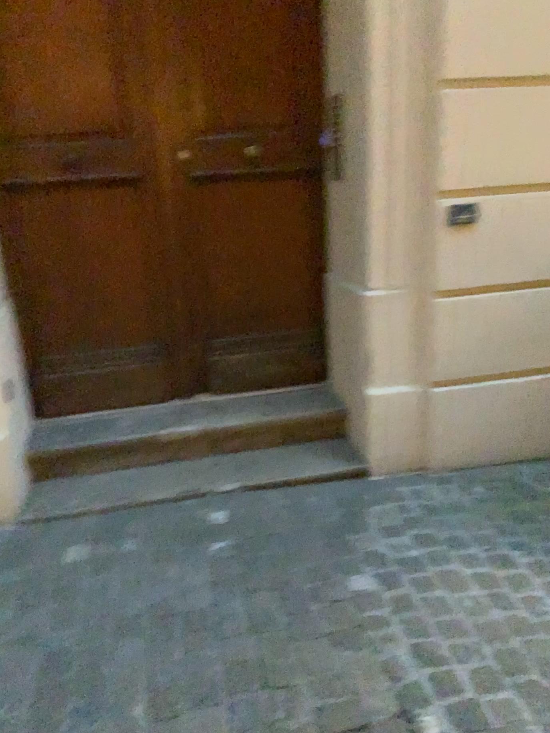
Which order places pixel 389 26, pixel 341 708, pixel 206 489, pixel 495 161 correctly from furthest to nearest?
pixel 206 489 > pixel 495 161 > pixel 389 26 > pixel 341 708

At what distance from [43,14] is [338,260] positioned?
4.94 feet

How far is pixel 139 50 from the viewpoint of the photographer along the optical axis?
2.55 m

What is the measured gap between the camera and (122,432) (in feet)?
9.08

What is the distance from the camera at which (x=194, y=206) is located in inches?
109

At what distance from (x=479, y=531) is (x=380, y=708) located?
884mm

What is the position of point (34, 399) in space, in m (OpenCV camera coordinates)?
(-1.06, 0.14, 2.84)

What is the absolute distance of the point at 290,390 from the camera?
3.06 metres

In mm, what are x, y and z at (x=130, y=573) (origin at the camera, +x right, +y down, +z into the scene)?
(-471, 677, 2110)

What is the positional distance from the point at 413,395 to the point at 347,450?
398mm

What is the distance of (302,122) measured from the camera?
9.08 ft

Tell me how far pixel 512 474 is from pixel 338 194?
139 centimetres

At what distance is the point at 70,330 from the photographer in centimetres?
281

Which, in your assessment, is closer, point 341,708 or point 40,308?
point 341,708

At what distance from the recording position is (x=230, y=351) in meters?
3.00

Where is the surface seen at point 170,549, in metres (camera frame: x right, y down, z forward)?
(-0.36, 0.63, 2.23)

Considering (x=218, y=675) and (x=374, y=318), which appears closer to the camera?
(x=218, y=675)

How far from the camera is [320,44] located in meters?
2.64

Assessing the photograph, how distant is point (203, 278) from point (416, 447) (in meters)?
1.19

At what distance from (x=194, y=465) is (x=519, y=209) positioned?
1666 millimetres

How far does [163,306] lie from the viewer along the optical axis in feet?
9.47

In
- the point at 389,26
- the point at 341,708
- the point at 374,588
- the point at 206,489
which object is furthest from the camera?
the point at 206,489

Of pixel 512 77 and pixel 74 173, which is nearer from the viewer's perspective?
pixel 512 77
